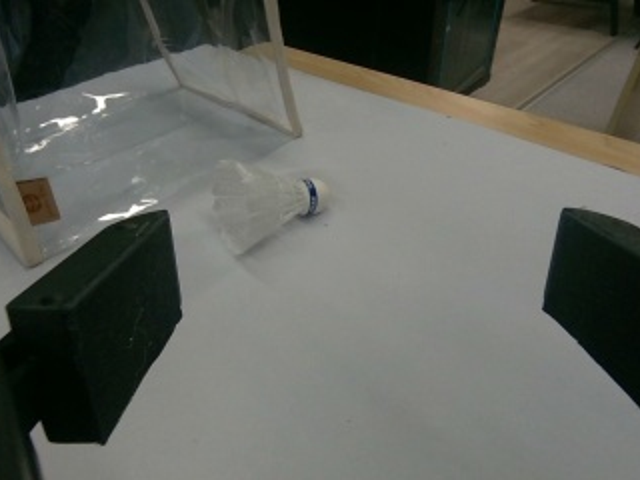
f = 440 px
the point at column 625, row 153 depth from viewpoint (mm) ... 406
spatial distance the point at column 587, row 415 to the point at column 563, row 391 (mm) ... 14
front-most of the point at column 563, row 391, the point at column 261, row 105 ... point at column 563, row 391
the point at column 387, row 121 depth (mm) ... 431
more distant: the point at column 75, row 289 or the point at column 587, row 415 ... point at column 587, row 415
